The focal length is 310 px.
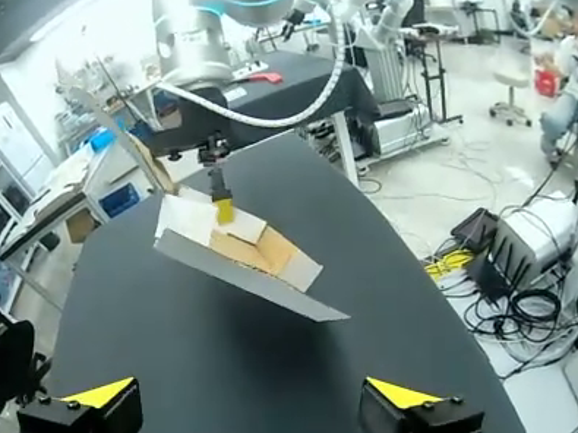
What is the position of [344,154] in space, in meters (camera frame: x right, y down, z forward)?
(0.294, -0.333, 1.588)

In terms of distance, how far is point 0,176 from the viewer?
2.360 m

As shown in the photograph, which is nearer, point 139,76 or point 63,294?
point 63,294

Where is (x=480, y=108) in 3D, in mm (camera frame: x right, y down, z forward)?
(1684, -1025, 2217)

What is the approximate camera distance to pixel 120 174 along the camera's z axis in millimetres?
3278

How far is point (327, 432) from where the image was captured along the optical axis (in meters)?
0.268

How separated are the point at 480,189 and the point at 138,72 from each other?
168.86 inches

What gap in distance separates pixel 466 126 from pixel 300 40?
2.616 meters

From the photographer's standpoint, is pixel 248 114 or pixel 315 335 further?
pixel 248 114

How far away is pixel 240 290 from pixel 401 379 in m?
0.271

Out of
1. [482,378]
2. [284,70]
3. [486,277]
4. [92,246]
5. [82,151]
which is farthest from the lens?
[82,151]

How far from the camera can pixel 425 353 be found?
307 mm

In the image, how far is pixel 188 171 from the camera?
275.2 centimetres

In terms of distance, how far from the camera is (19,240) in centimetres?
116.5

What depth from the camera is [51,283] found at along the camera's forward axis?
2094 millimetres

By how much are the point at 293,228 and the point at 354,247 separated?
0.389ft

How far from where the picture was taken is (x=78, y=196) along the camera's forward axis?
1.201 m

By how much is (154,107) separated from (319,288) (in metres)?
4.060

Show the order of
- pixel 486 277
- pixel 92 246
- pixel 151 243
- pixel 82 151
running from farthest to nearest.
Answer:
pixel 82 151, pixel 486 277, pixel 92 246, pixel 151 243

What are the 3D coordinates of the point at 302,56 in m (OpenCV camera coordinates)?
(0.102, -0.943, 1.627)

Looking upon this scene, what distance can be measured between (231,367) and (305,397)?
108 millimetres

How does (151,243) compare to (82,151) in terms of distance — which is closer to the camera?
(151,243)

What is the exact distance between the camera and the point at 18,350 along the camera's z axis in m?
1.029
